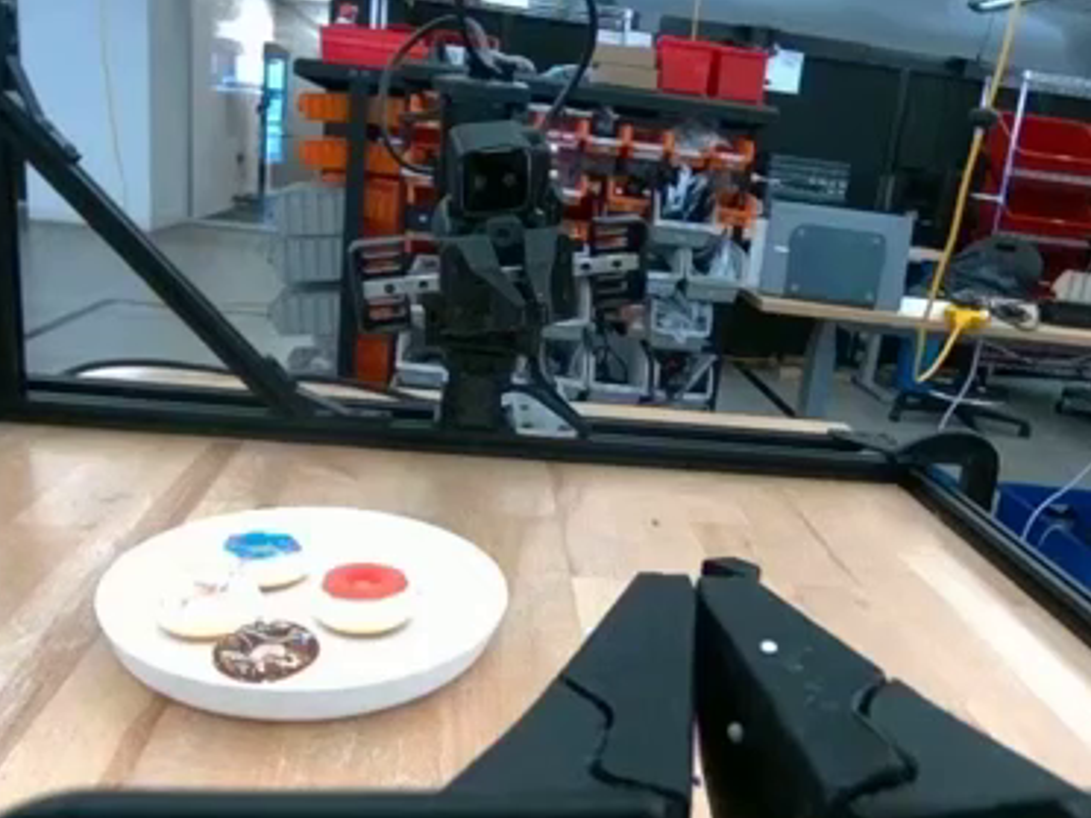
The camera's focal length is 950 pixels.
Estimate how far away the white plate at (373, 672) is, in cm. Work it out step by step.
Real size ≈ 18.5 cm
Opposite edges: (98, 614), (502, 614)
Apparent size = 502 − 98 = 404 px
Depth = focal length × real size / apparent size = 950 × 18.5 / 404 = 43.5 cm
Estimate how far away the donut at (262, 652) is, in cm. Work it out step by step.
Real size ≈ 4.4 cm
Opposite edges: (212, 652), (318, 652)
Apparent size = 318 − 212 = 106 px
Depth = focal length × real size / apparent size = 950 × 4.4 / 106 = 39.4 cm
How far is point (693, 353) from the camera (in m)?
2.312
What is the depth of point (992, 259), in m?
3.771
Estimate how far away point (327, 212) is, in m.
2.479
